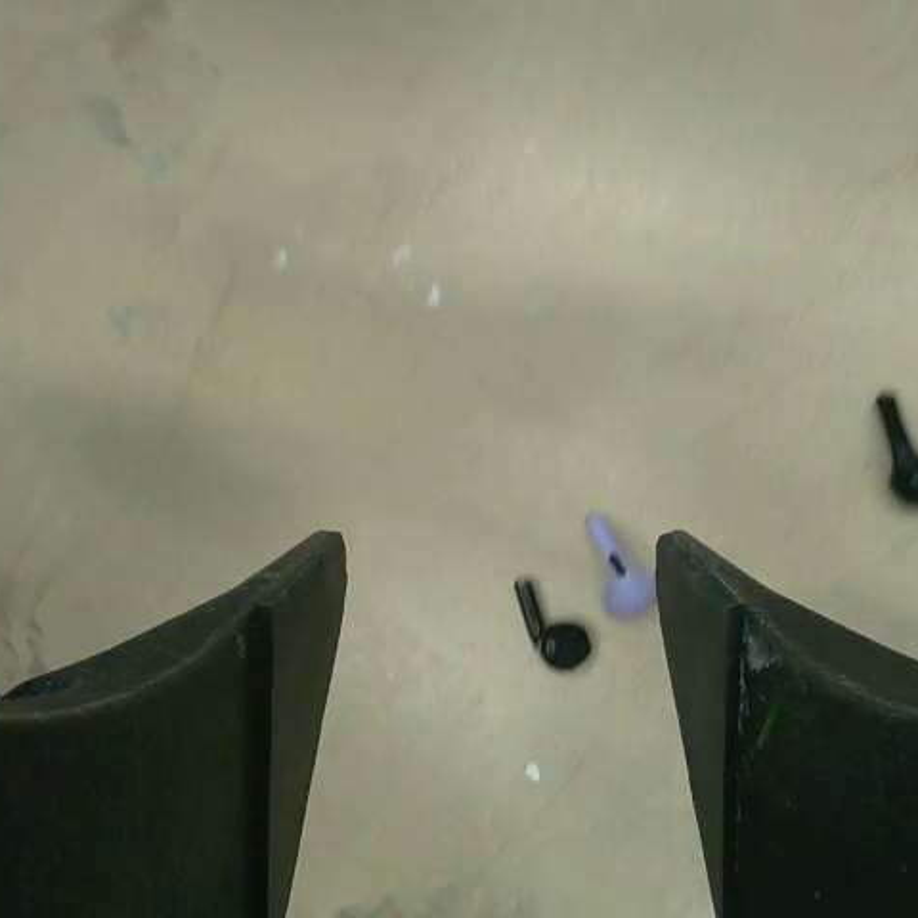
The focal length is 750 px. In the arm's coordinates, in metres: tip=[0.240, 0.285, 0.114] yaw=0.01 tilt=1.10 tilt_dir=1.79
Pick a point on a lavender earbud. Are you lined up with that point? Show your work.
Lavender earbud: at (632, 584)
Spot straight below the gripper: (614, 565)
Error right in the image ≈ 0.005 m
Error up in the image ≈ -0.005 m
Image right, in the arm's axes = (cos(yaw), sin(yaw)) = (cos(0.01), sin(0.01)) = (1.000, 0.010)
Image up, in the arm's axes = (-sin(yaw), cos(yaw)) = (-0.010, 1.000)
Move = error right × image right + error up × image up = 0.005 × (1.000, 0.010) + (-0.005) × (-0.010, 1.000) = (0.005, -0.005) m
Target = tip + move = (0.240, 0.285) + (0.005, -0.005) = (0.245, 0.280) m
Distance to move = √(0.005² + (-0.005)²) = 0.007 m
Lined up (within 0.02 m)? 0.007 < 0.02, so yes
